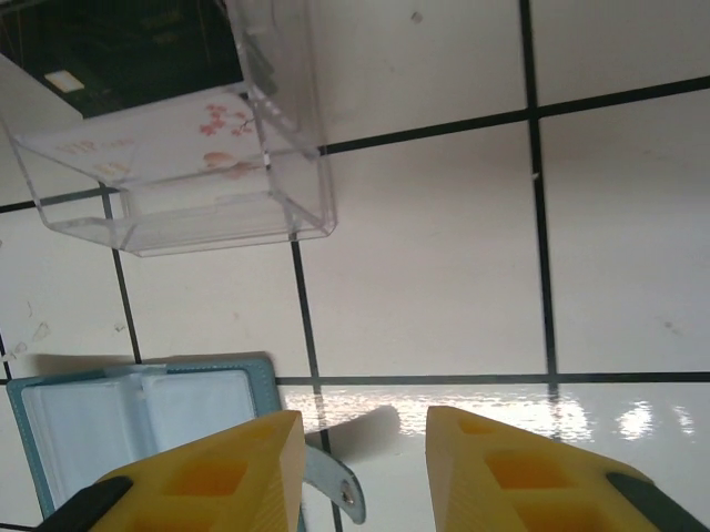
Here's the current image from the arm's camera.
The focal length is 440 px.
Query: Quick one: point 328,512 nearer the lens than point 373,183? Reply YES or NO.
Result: NO
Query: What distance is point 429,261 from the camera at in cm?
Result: 17.5
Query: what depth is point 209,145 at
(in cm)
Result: 15.8
